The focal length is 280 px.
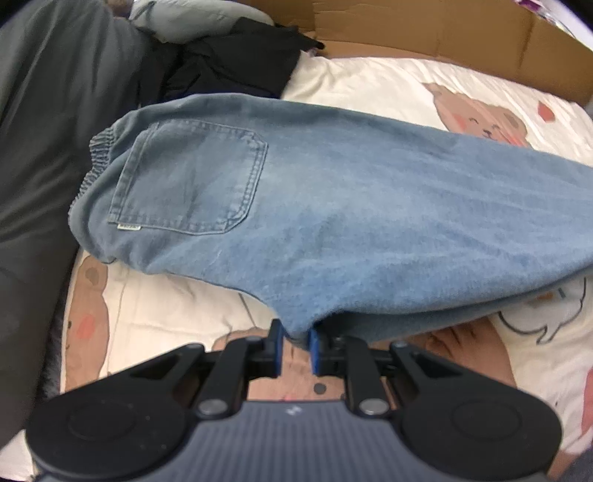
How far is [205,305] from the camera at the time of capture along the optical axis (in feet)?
0.782

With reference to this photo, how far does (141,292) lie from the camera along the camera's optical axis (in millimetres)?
251

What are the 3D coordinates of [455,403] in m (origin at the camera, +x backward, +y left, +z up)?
(-0.049, -0.038, -0.035)

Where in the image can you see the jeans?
[334, 208]

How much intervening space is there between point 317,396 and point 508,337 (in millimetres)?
180

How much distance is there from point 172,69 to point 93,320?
41.4 cm

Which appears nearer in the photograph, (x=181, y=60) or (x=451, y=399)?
(x=451, y=399)

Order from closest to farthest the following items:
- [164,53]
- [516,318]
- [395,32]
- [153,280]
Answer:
1. [516,318]
2. [153,280]
3. [164,53]
4. [395,32]

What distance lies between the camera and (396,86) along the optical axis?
34.0 cm

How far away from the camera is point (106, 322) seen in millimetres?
243

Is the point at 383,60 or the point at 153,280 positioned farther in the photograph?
the point at 383,60

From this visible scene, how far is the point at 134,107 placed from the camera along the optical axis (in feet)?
1.199

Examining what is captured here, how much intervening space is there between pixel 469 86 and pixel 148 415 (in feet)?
1.941

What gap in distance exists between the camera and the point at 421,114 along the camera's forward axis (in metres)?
0.313

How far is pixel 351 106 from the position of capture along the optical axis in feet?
1.072

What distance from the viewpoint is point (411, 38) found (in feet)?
1.447

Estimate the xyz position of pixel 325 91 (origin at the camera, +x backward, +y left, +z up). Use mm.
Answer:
(-347, -45, 240)

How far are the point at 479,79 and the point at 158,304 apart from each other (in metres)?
0.666
